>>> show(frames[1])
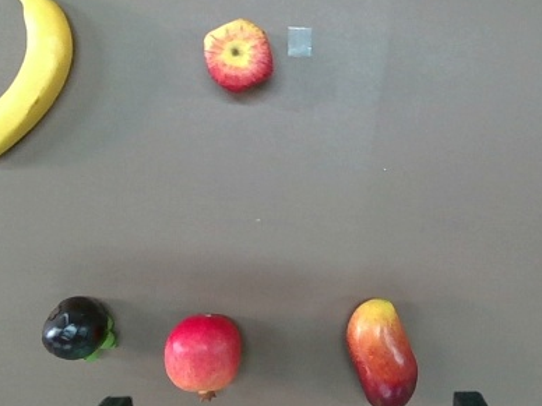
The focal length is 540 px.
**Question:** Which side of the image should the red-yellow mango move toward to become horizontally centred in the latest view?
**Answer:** Left.

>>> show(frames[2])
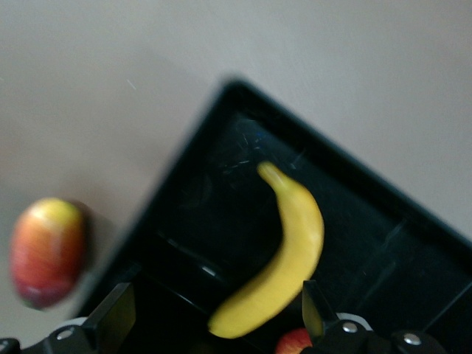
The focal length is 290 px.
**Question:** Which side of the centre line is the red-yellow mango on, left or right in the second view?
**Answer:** Left.

